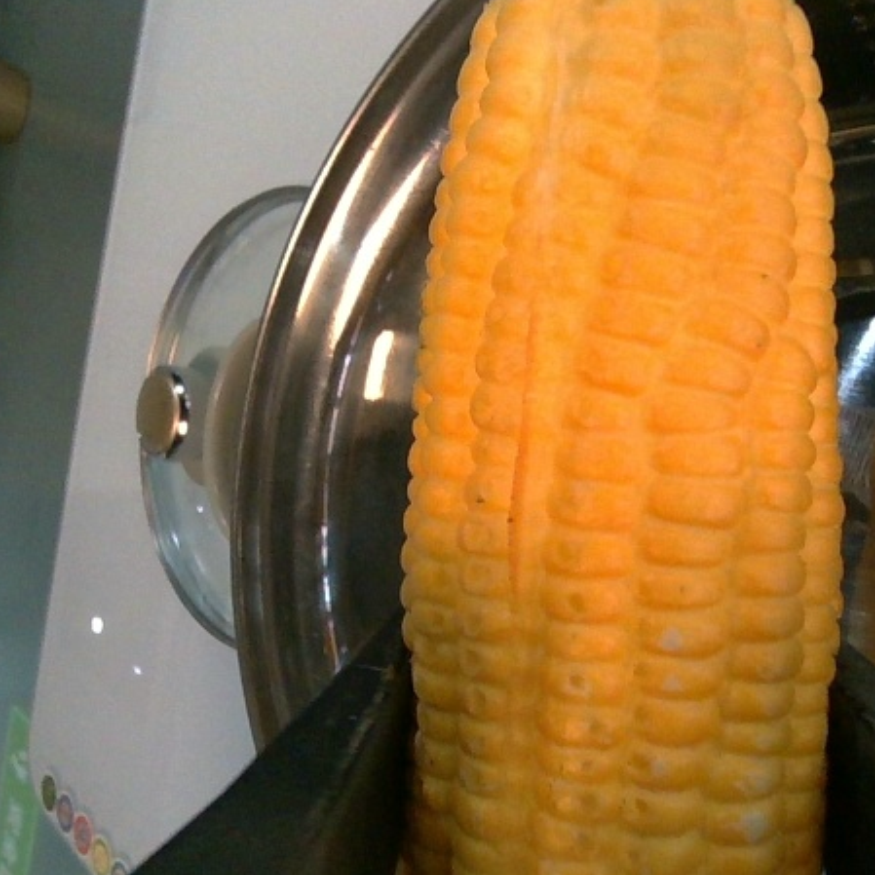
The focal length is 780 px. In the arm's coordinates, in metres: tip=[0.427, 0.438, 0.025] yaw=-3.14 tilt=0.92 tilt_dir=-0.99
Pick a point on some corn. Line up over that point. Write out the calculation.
Corn: at (626, 466)
Spot straight below the gripper: (599, 631)
Error right in the picture ~ 0.019 m
Error up in the picture ~ 0.015 m
Picture right, in the arm's axes = (cos(yaw), sin(yaw)) = (cos(-3.14), sin(-3.14)) = (-1.000, -0.002)
Picture up, in the arm's axes = (-sin(yaw), cos(yaw)) = (0.002, -1.000)
Move = error right * picture right + error up * picture up = 0.019 * (-1.000, -0.002) + 0.015 * (0.002, -1.000) = (-0.019, -0.015) m
New position = tip + move = (0.427, 0.438) + (-0.019, -0.015) = (0.408, 0.423) m
Distance to move = sqrt((-0.019)**2 + (-0.015)**2) = 0.024 m
Lined up before the move (within 0.02 m)? 0.024 >= 0.02, so no
